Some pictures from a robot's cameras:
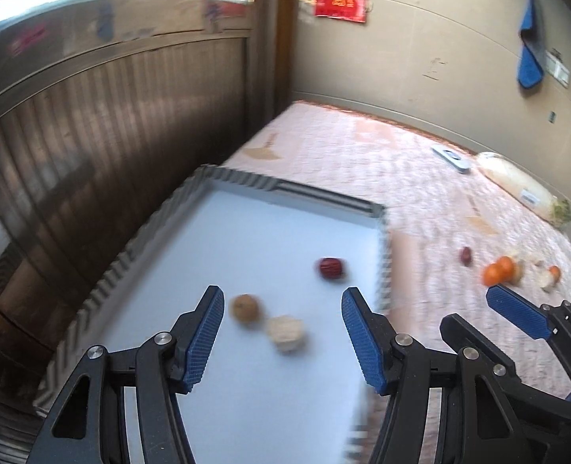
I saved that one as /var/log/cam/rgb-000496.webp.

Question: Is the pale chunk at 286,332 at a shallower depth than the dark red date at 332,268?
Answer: Yes

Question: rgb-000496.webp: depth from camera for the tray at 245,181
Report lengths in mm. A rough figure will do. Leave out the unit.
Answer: 285

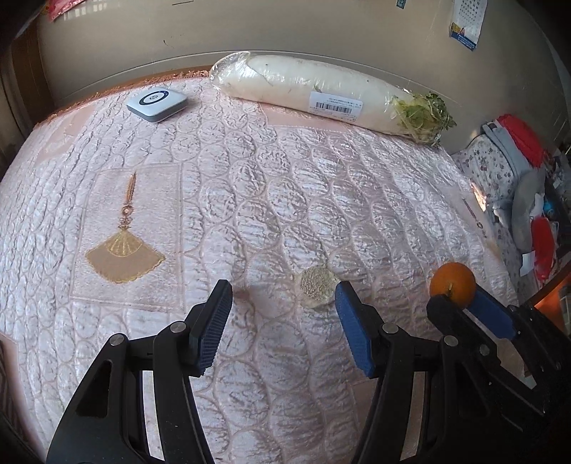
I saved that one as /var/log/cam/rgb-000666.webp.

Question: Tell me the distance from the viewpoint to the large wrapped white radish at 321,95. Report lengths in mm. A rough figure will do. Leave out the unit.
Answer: 206

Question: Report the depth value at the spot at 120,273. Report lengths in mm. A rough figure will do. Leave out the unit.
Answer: 125

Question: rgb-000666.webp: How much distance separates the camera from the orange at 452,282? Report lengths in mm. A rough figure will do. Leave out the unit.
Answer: 97

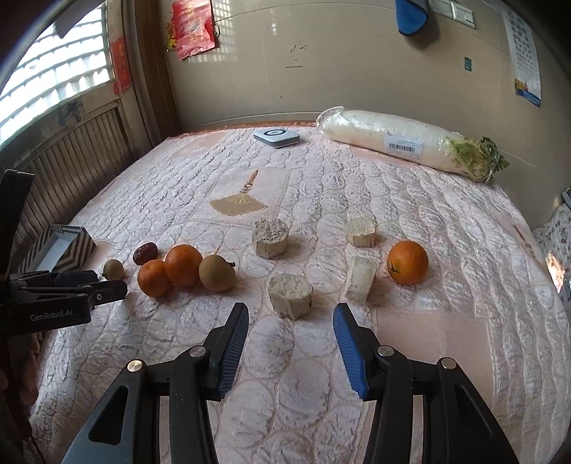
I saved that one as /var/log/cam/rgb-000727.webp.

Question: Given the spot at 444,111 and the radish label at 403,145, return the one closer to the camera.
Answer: radish label at 403,145

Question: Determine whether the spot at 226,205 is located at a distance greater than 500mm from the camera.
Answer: No

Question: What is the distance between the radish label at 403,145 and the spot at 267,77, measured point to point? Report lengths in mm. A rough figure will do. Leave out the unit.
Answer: 529

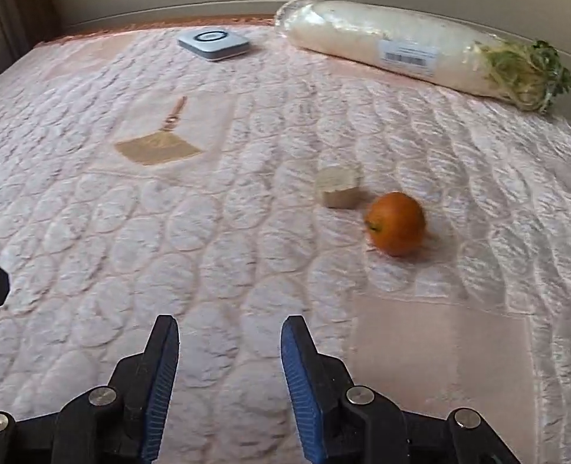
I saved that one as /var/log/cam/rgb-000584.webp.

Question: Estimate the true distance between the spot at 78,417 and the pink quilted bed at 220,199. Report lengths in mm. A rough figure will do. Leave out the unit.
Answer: 174

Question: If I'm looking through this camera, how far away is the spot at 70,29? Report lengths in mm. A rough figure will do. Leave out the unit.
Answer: 661

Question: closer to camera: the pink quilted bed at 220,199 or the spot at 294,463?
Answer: spot at 294,463

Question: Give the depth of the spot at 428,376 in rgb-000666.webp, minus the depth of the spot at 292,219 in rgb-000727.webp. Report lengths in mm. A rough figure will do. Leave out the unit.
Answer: -159

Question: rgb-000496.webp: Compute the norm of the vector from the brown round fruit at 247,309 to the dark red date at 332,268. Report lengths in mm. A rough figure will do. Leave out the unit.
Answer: 83

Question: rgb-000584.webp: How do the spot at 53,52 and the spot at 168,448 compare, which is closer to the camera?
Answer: spot at 168,448

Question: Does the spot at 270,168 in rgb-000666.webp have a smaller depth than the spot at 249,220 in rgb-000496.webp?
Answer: Yes

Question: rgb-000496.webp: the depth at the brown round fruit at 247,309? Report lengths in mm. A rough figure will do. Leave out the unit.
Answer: 177

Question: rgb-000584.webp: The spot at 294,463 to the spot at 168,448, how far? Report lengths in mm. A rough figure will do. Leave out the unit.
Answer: 51

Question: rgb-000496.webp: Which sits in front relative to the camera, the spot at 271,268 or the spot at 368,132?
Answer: spot at 271,268

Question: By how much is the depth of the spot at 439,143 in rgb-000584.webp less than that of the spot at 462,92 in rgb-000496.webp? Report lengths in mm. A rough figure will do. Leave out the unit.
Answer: 283

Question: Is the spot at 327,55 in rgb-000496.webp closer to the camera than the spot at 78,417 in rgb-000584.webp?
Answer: No

